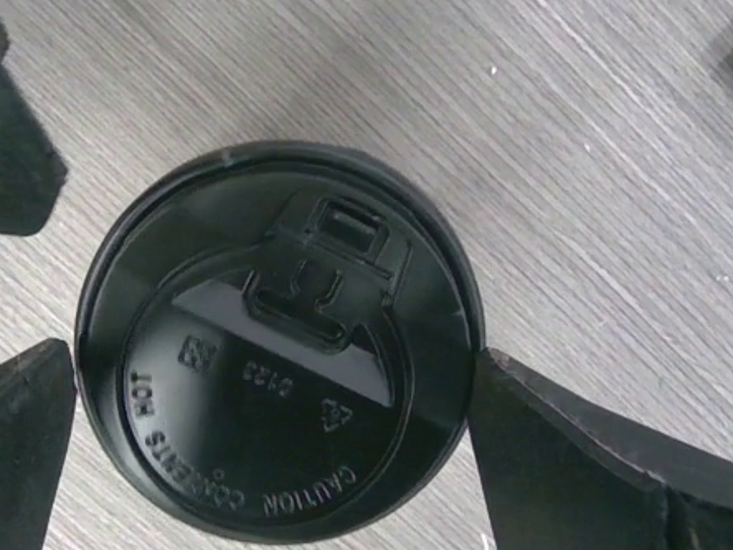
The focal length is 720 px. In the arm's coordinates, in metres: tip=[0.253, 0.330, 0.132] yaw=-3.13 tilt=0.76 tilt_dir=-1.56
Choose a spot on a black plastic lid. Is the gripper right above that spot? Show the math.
Black plastic lid: pixel (283, 336)
Where the gripper would land: (267, 361)
Offset right in the picture ≈ 0.003 m
Offset up in the picture ≈ 0.006 m
Picture right, in the arm's axes = (cos(yaw), sin(yaw)) = (cos(-3.13), sin(-3.13)) = (-1.000, -0.012)
Picture up, in the arm's axes = (-sin(yaw), cos(yaw)) = (0.012, -1.000)
Move = offset right * picture right + offset up * picture up = 0.003 * (-1.000, -0.012) + 0.006 * (0.012, -1.000) = (-0.003, -0.006) m
New position = tip + move = (0.253, 0.330) + (-0.003, -0.006) = (0.250, 0.324) m
Length of the move = sqrt((-0.003)^2 + (-0.006)^2) = 0.007 m
Lined up (within 0.02 m)? 0.007 < 0.02, so yes
